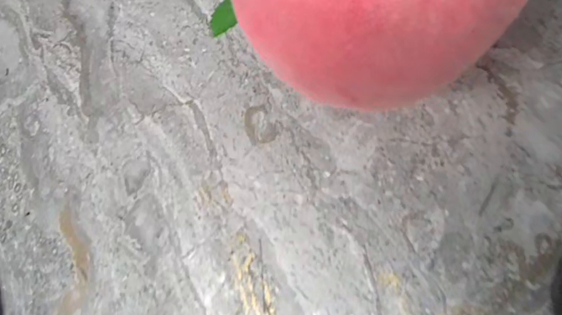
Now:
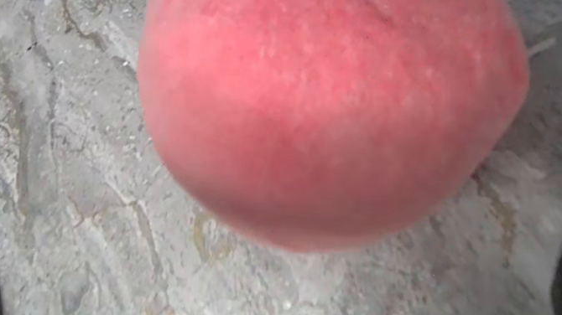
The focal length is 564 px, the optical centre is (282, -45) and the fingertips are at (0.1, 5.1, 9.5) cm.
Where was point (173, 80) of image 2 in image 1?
out of view
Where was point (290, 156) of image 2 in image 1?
[360, 14]
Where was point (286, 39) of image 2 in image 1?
out of view
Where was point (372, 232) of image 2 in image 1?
[414, 83]
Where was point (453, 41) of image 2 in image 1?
out of view
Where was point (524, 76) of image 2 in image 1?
out of view
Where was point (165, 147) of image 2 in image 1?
[256, 20]
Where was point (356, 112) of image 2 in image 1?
out of view
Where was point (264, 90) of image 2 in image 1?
out of view
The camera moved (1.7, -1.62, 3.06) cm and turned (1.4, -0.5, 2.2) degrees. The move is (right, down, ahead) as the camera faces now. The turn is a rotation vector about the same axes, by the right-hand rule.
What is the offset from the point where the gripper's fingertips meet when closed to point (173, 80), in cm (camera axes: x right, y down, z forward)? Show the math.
In image 1: out of view, so can't triangulate
Depth by eye ≈ 10.2 cm
Right of the camera ≈ -2.0 cm
Down from the camera ≈ 2.1 cm
From the fingertips = (right, down, depth) − fingertips = (-2.0, 2.1, 10.2) − (0.1, 5.1, 9.5) = (-2.1, -3.0, 0.7) cm
If I closed now, would that point be between the fingertips? no
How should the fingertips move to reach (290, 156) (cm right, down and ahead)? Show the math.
In image 1: (360, 14)
Lens distortion: small
With the camera's turn undone = (360, 14) rotated by (-1.4, 0.5, -2.2) degrees = (368, 25)
Shift in y = 25 − 156 = -131 px
Pixels from centre = 25 − (-45) = 70 px
Depth = (focal length × move down − pixels from centre × move ahead) / shift = (564 × (-1.62) − 70 × 3.06) / (-131) = (-913.68 − 214.2) / (-131) = -1127.88 / (-131) = 8.6 cm
Right of the camera ≈ 0.1 cm
Down from the camera ≈ 2.9 cm
From the fingertips = (right, down, depth) − fingertips = (0.1, 2.9, 8.6) − (0.1, 5.1, 9.5) = (0.0, -2.2, -0.9) cm
If I closed now, would that point be between the fingertips? no
